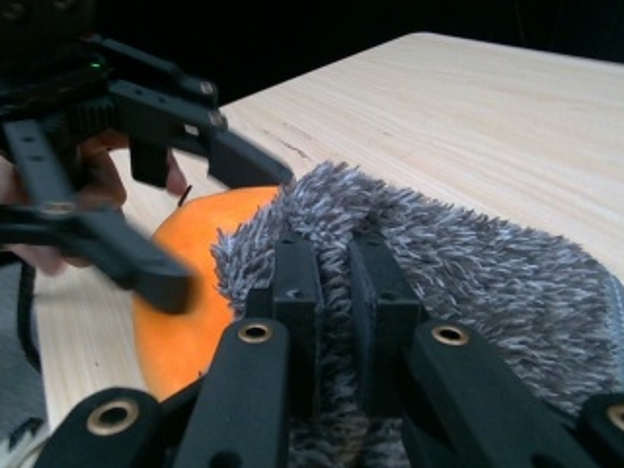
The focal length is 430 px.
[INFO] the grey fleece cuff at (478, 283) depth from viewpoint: 11.7 cm.
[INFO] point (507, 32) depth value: 133.9 cm.
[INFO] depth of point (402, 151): 39.7 cm.
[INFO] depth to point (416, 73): 54.0 cm.
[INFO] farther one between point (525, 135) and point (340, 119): Point (340, 119).
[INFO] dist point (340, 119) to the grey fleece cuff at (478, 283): 37.8 cm.
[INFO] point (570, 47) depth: 140.9 cm.
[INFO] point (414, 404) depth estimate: 6.9 cm.
